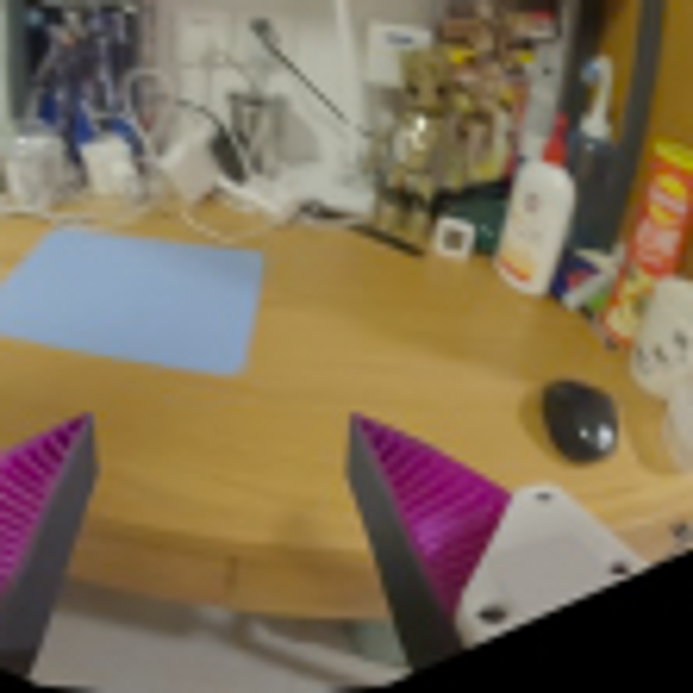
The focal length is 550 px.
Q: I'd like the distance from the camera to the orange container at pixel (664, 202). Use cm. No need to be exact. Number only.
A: 46
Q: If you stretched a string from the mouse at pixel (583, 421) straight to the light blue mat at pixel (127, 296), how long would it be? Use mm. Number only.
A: 447
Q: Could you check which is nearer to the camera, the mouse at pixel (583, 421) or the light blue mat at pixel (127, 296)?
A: mouse
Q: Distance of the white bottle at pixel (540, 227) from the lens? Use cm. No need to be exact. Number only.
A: 57
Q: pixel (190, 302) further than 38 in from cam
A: No
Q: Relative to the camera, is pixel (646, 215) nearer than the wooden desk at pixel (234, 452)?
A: No
